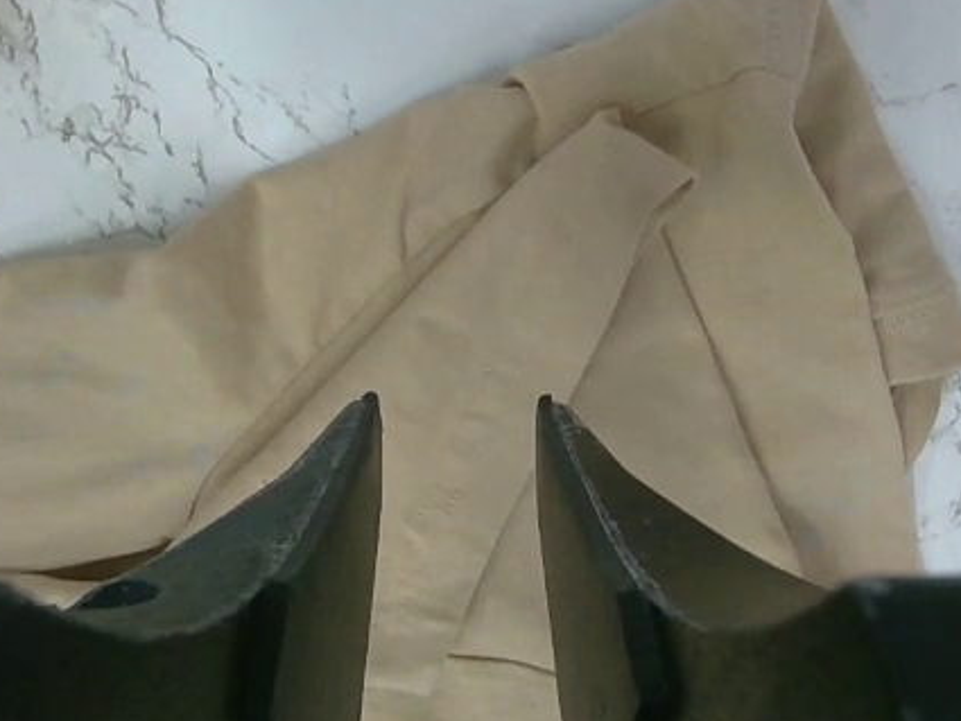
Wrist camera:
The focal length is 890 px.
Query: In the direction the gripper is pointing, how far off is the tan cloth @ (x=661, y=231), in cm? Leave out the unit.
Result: 7.0
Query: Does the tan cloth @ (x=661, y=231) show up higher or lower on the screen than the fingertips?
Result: higher
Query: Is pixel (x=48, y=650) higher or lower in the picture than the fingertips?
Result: lower
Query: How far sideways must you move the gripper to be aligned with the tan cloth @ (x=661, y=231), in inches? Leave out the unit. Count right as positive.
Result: 1.9
